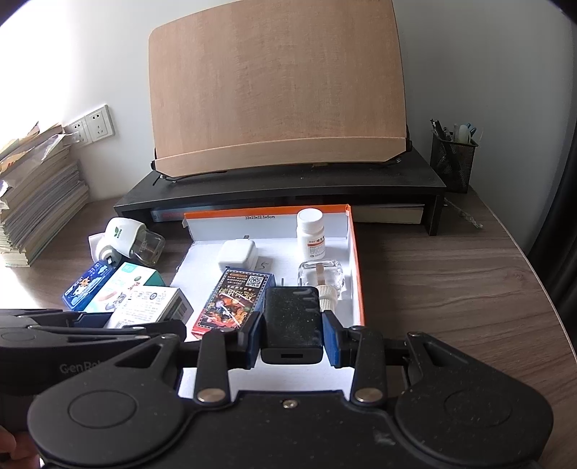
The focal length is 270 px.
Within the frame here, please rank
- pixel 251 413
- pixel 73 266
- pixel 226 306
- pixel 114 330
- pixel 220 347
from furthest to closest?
pixel 73 266 > pixel 226 306 > pixel 114 330 > pixel 220 347 > pixel 251 413

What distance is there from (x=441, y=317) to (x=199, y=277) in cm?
28.8

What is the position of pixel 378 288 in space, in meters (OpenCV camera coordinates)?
(0.098, 0.039, 0.285)

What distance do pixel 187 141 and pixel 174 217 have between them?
13.6 centimetres

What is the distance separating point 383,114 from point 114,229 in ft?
1.36

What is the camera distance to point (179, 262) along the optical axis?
0.36 m

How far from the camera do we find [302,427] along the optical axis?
4.8cm

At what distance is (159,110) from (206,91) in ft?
0.29

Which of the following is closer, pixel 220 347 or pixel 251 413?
pixel 251 413

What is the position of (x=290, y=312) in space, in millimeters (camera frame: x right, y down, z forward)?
(0, 31, 139)

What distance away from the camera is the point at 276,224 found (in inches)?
14.01

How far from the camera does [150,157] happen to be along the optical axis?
21.51 inches

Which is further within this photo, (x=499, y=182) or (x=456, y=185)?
(x=499, y=182)

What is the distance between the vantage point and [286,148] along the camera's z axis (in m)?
0.35

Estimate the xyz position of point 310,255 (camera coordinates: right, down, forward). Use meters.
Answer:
(0.025, 0.003, 0.320)

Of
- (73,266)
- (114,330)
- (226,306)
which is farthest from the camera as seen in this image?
(73,266)

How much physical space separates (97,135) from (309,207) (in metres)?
0.59

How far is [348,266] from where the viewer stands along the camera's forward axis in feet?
0.95

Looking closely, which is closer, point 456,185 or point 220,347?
point 220,347

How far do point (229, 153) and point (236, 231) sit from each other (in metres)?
0.12

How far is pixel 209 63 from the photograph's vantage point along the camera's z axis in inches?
12.56

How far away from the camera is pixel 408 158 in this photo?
362 mm

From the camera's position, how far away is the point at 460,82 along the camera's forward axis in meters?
0.36
